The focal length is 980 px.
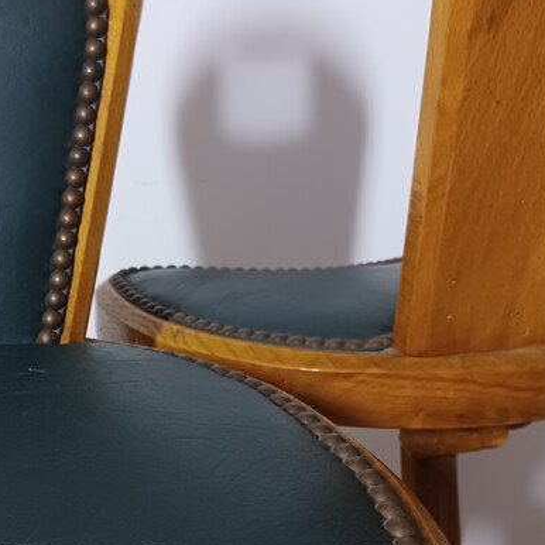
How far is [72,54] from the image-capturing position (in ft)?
2.15

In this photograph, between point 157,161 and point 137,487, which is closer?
point 137,487

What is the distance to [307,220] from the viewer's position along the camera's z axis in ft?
4.16

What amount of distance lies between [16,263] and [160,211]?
2.17 ft

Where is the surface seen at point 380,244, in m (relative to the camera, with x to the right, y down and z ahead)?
(0.13, -0.03, 1.26)

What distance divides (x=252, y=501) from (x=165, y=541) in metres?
0.04

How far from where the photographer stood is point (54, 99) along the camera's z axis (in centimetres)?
65

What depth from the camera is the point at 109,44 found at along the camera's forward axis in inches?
26.2

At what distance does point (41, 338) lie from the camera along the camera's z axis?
648 mm

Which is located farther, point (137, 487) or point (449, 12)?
point (449, 12)

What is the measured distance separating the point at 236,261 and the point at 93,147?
2.07 feet

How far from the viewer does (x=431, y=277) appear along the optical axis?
0.59 meters

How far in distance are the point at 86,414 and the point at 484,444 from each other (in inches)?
12.8

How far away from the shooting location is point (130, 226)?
4.30ft

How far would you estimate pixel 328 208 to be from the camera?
1261 millimetres

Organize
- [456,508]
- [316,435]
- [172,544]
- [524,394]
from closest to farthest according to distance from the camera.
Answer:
1. [172,544]
2. [316,435]
3. [524,394]
4. [456,508]

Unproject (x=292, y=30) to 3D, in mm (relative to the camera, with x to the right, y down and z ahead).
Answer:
(23, -290, 1223)

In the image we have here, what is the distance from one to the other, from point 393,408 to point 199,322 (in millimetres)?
150

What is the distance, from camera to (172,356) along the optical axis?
0.60 meters

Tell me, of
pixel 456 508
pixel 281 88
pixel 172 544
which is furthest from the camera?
pixel 281 88

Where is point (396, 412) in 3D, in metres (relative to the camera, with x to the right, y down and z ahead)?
(0.08, 0.09, 0.63)

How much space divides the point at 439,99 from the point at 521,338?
0.61ft
